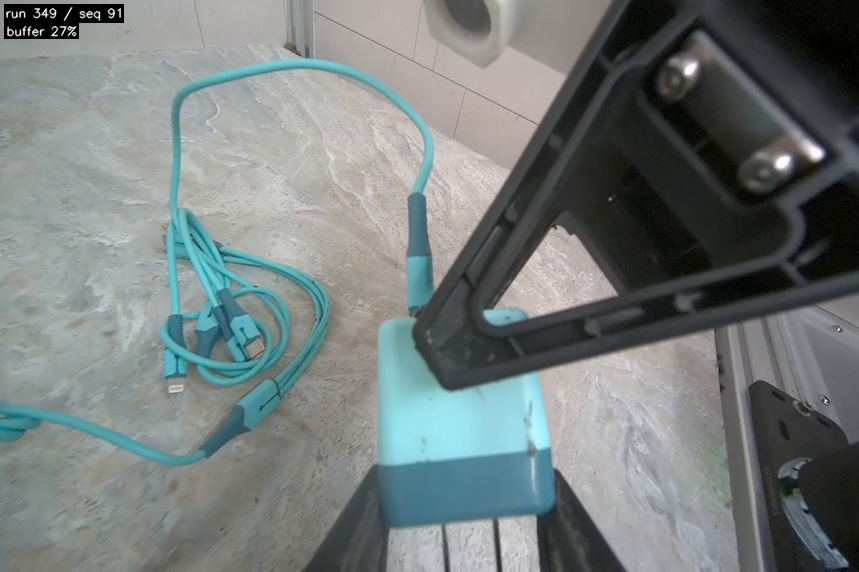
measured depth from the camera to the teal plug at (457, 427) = 8 cm
